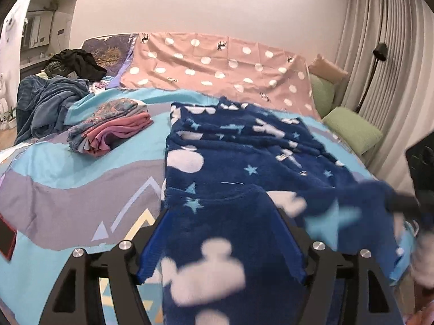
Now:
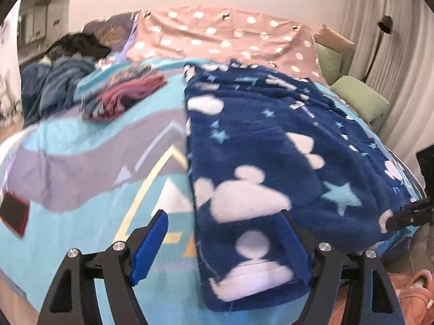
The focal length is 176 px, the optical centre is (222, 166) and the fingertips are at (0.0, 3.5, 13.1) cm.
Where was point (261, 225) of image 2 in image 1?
[222, 306]
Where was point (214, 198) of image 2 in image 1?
[176, 282]
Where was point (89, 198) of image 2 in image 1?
[70, 244]
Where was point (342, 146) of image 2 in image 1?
[327, 200]
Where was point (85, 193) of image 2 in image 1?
[66, 236]
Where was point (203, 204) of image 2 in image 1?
[166, 285]
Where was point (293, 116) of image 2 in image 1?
[278, 170]
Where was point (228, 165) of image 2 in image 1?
[197, 240]
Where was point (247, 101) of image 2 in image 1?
[230, 155]
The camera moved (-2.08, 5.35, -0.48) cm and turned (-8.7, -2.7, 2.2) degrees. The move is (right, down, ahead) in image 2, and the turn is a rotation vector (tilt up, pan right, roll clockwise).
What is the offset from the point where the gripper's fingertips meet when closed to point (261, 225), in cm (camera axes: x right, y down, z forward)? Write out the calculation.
Match in image 1: (222, 306)
Lens distortion: too large to triangulate
Depth by eye ≈ 13.4 cm
Right of the camera ≈ 3.2 cm
Down from the camera ≈ 4.7 cm
From the fingertips = (right, down, depth) - fingertips = (3.2, 4.7, 13.4) - (0.0, 3.5, 13.1) = (3.2, 1.2, 0.3) cm
Would the fingertips close on that exact spot? maybe
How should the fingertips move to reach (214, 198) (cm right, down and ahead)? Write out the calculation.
Match in image 1: (176, 282)
Lens distortion: too large to triangulate
Depth by eye ≈ 15.2 cm
Right of the camera = (x - centre x) × depth / focal length = (214 - 222) × 15.2 / 176 = -0.7 cm
Down from the camera = (y - centre y) × depth / focal length = (198 - 166) × 15.2 / 176 = 2.8 cm
From the fingertips = (right, down, depth) - fingertips = (-0.7, 2.8, 15.2) - (0.0, 3.5, 13.1) = (-0.7, -0.7, 2.1) cm
Would the fingertips close on that exact spot? no
